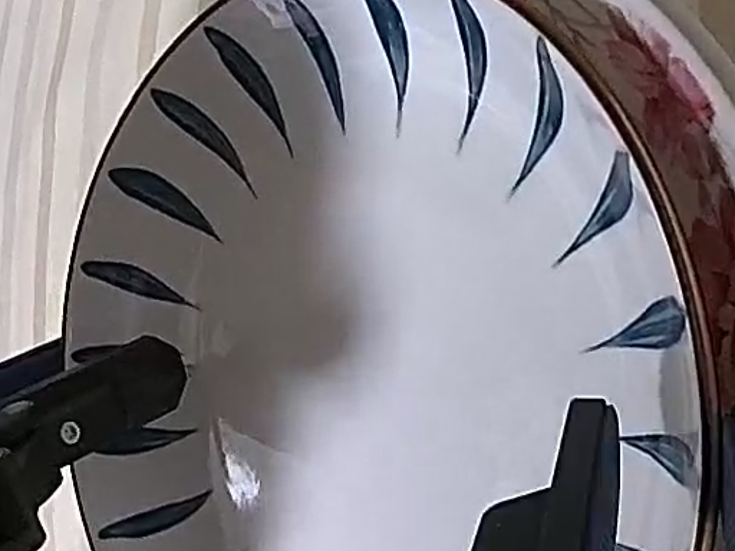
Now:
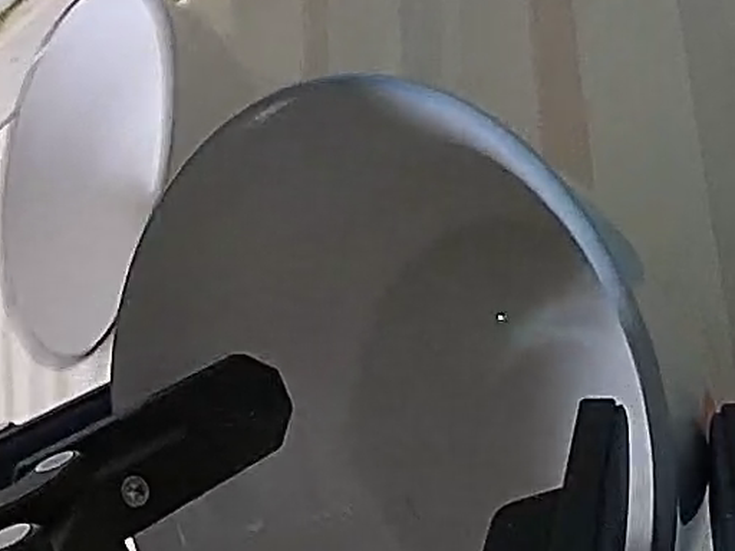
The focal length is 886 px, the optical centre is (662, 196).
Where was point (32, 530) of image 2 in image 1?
on the gripper
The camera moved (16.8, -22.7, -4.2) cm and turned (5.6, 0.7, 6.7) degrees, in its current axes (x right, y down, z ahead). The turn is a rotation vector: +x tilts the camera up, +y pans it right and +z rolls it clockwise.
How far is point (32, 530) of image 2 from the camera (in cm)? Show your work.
Match in image 1: it moves with the camera, so can't triangulate
Estimated depth ≈ 10.3 cm
